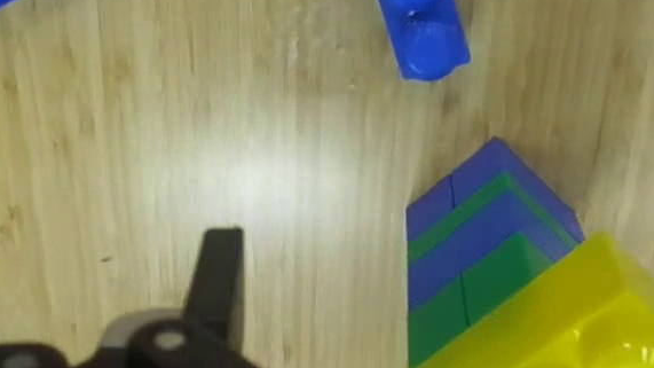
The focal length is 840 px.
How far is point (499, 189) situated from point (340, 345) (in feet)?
0.53

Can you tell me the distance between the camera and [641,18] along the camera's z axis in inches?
15.41

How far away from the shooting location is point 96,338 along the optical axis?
512mm

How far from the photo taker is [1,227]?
0.48 metres

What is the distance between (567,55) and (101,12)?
0.23m

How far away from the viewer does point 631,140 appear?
0.42 meters

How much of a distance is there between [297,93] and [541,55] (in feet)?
0.40

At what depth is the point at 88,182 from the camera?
462mm

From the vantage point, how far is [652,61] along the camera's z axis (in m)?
0.40

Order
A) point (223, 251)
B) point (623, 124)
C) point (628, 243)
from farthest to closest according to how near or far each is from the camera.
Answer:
1. point (628, 243)
2. point (623, 124)
3. point (223, 251)

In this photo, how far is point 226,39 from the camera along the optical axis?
41.6 cm

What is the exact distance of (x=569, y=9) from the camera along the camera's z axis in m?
0.39

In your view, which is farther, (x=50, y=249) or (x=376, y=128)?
(x=50, y=249)

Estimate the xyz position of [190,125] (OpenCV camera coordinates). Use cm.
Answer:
(-7.1, -3.1, 43.9)

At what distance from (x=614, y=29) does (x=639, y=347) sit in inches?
7.47

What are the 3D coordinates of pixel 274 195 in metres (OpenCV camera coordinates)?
(-0.028, 0.006, 0.453)

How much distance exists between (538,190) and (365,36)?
4.47 inches

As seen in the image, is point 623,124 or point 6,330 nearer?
point 623,124

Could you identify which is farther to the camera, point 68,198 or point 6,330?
point 6,330

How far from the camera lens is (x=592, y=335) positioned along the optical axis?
0.27 metres

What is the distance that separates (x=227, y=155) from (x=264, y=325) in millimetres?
110

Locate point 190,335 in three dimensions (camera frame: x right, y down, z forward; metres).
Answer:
(-0.019, 0.021, 0.116)

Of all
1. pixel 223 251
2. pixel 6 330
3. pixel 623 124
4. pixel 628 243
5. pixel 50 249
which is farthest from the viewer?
pixel 6 330
